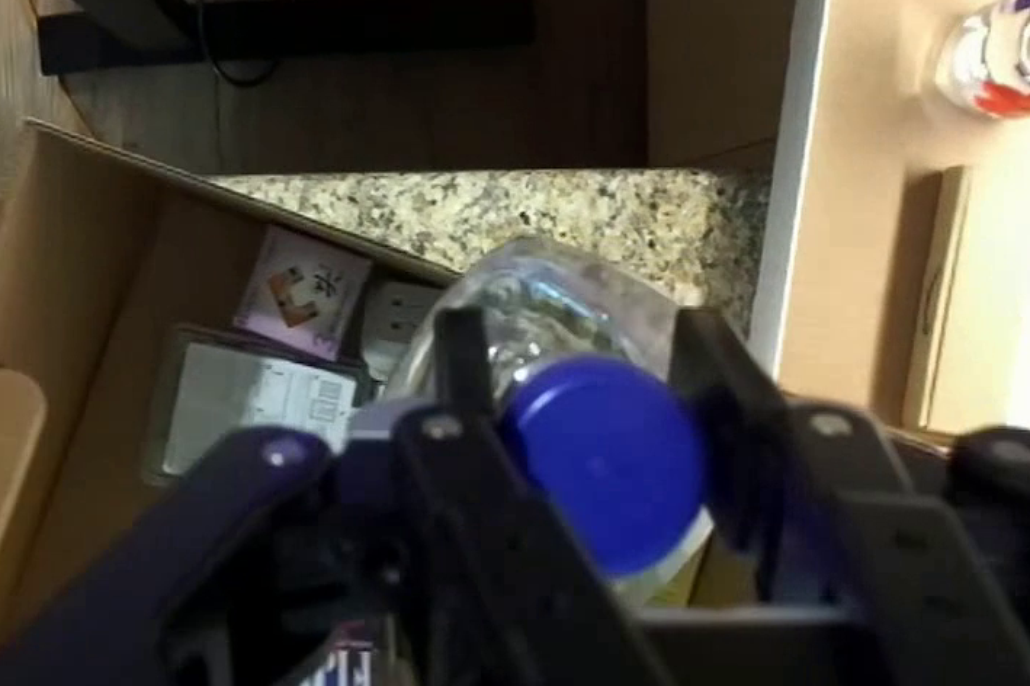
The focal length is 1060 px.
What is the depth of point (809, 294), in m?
0.669
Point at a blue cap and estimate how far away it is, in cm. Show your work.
Location: (597, 429)
Edge pixels: (546, 366), (682, 538)
Apparent size = sqrt((682 - 546)^2 + (538 - 366)^2) = 219 px
Actual size: about 2.9 cm
Distance from the camera = focal length * actual size / apparent size = 1060 * 2.9 / 219 = 14.0 cm
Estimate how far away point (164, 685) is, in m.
0.088
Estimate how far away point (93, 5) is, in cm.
111.0
